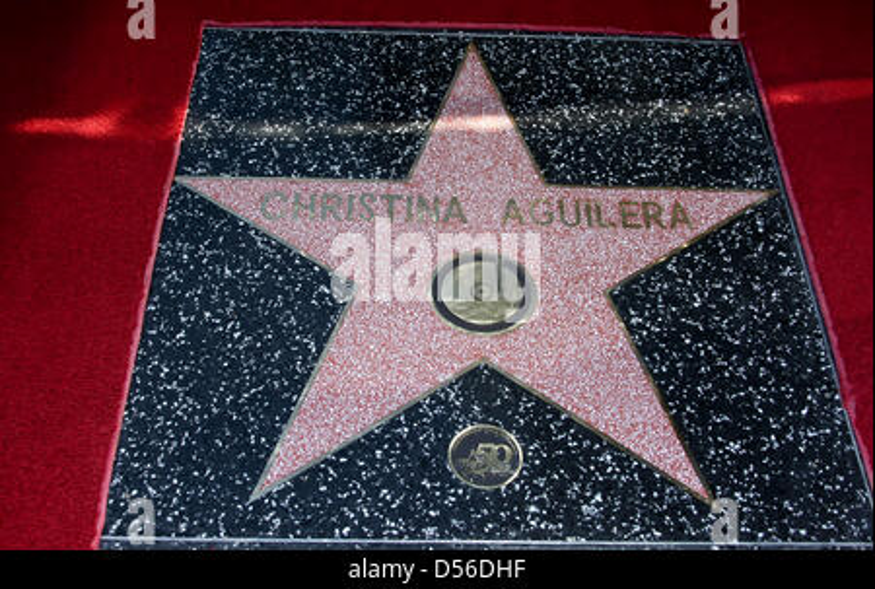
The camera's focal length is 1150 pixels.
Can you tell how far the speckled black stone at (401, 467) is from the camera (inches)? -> Approximately 59.6 in.
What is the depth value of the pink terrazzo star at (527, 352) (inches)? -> I'd say 62.9 in.
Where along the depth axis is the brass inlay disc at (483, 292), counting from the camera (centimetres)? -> 164.4 cm or so.
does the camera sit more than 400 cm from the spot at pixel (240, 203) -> No
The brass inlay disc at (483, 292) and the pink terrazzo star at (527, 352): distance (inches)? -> roughly 4.5 in
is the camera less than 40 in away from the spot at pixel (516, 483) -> No
